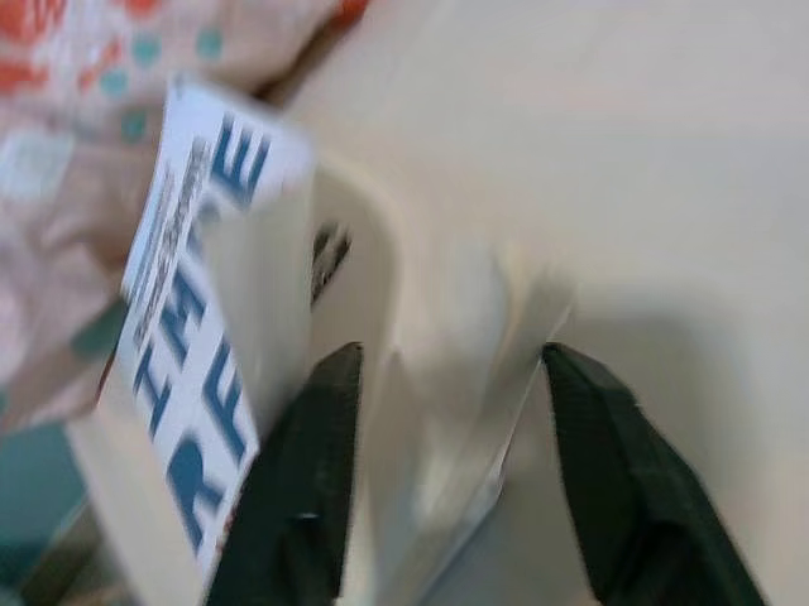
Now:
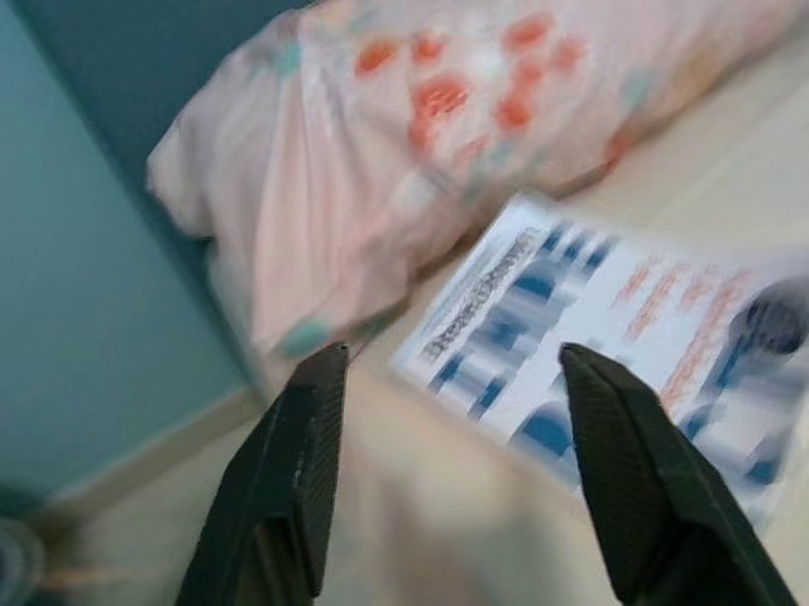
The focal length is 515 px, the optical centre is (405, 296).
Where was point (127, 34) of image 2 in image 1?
out of view
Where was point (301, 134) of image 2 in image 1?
out of view
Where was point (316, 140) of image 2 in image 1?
out of view
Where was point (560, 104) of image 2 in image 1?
out of view
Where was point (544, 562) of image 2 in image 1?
out of view
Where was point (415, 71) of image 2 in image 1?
out of view
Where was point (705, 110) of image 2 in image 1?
out of view
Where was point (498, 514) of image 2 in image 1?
out of view
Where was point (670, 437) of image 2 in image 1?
on the gripper
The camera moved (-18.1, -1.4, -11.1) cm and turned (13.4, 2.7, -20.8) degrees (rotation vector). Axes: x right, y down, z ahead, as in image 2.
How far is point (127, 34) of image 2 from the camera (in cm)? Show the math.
In image 1: out of view, so can't triangulate
Depth ≈ 49.0 cm
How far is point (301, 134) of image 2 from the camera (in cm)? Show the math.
In image 1: out of view, so can't triangulate
Depth ≈ 33.3 cm
